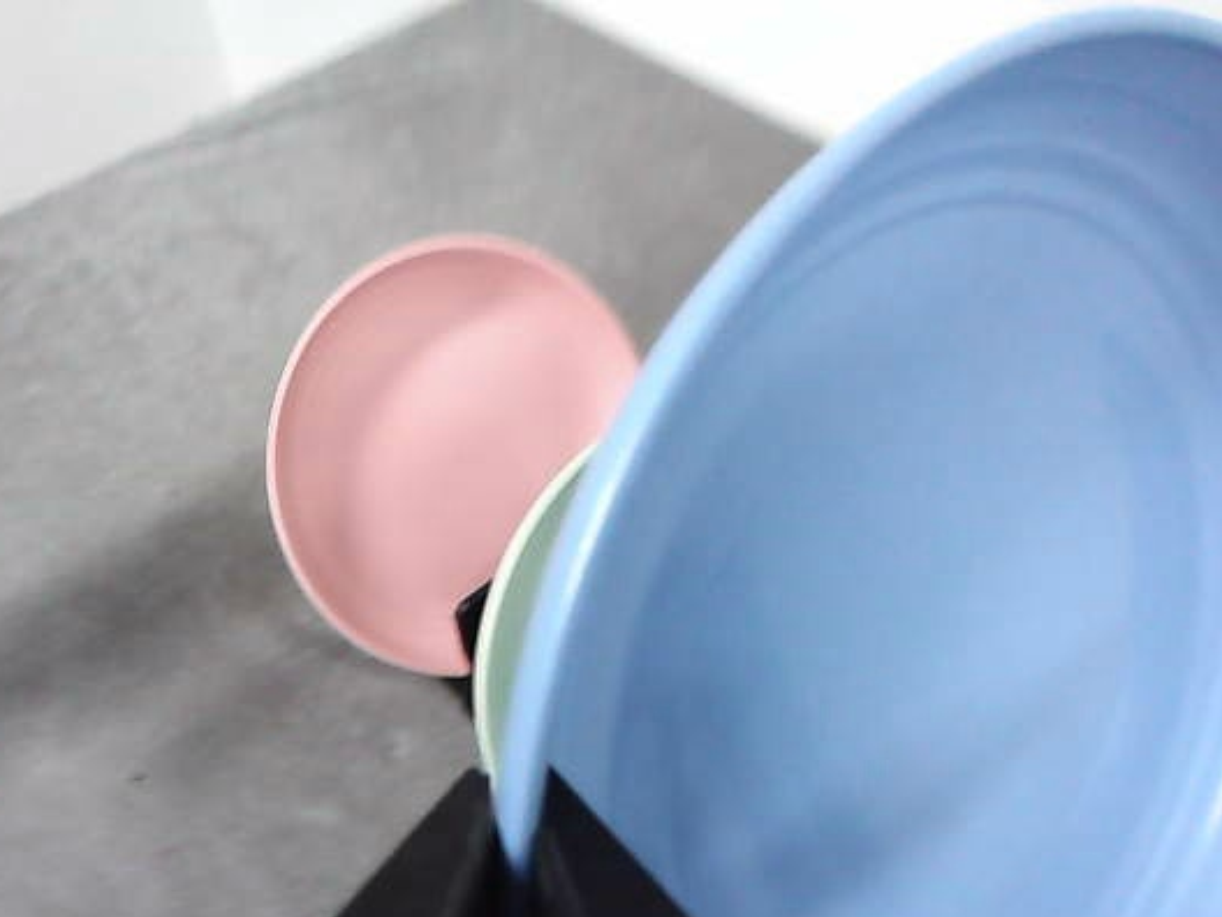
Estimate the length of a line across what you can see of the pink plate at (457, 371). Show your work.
Actual span: about 18.9 cm
Opposite edges: (322, 611), (531, 248)
Span in the image = sqrt((531 - 322)^2 + (611 - 248)^2) = 419 px
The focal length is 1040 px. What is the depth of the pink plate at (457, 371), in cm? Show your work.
Depth = focal length * actual span / span in the image = 1040 * 18.9 / 419 = 46.9 cm
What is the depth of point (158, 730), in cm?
51.6
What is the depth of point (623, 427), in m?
0.094
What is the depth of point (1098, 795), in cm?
17.8
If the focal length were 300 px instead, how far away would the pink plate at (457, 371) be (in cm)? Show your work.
Depth = focal length * actual span / span in the image = 300 * 18.9 / 419 = 13.5 cm
